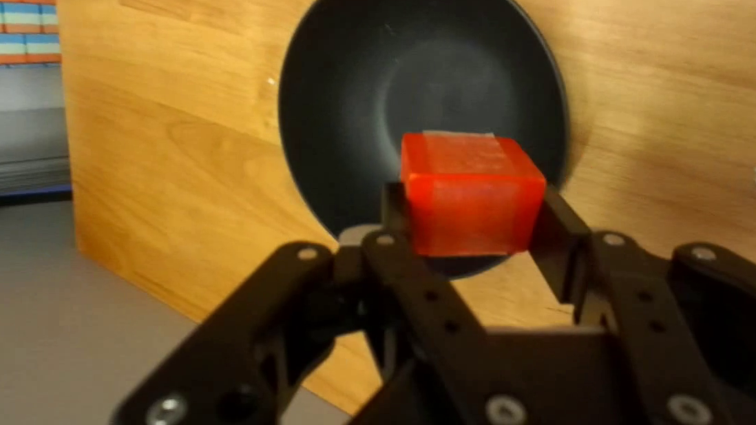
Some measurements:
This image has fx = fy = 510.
A grasp on the red block requires a jaw opening of about 42 millimetres.
The bowl at (436, 80) lies at a distance from the red block at (474, 207) of about 171 millimetres.
For the red block versus the bowl, closer to the camera is the red block.
